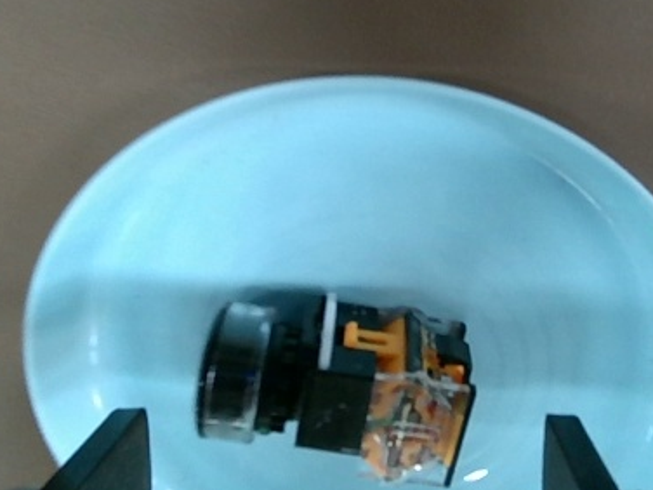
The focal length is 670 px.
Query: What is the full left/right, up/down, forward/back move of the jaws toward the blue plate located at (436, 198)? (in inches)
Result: 1 inch right, 2 inches up, 1 inch forward
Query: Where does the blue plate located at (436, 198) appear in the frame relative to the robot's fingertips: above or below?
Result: above
